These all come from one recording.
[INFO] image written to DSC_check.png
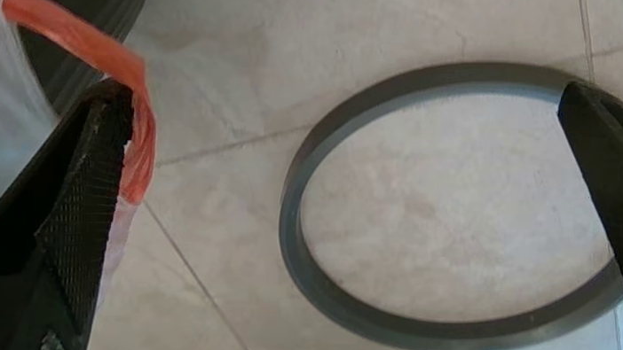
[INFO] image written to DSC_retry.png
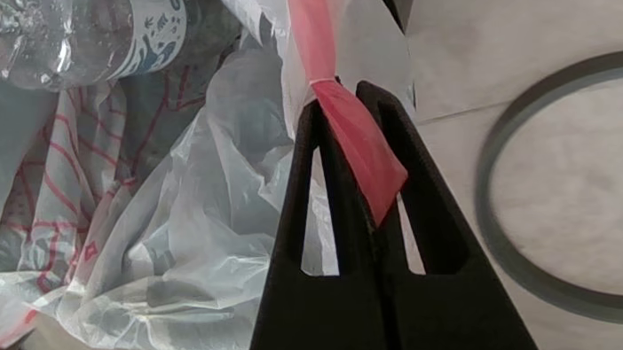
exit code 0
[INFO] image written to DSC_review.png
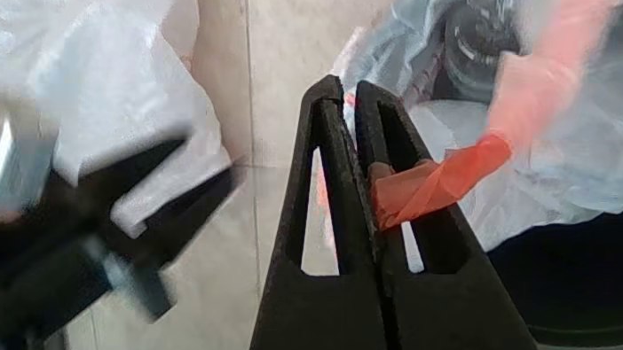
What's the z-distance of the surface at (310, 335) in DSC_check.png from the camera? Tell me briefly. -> Approximately 468 millimetres.
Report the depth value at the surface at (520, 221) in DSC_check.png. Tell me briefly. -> Around 384 millimetres.
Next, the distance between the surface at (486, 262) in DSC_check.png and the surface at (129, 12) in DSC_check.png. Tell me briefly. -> approx 292 millimetres
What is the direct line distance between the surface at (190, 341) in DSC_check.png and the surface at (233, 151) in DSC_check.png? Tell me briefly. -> About 211 millimetres.
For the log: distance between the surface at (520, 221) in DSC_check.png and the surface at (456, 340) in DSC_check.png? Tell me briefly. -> Best guess: 128 millimetres.
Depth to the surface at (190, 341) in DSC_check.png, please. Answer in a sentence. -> It's 488 millimetres away.
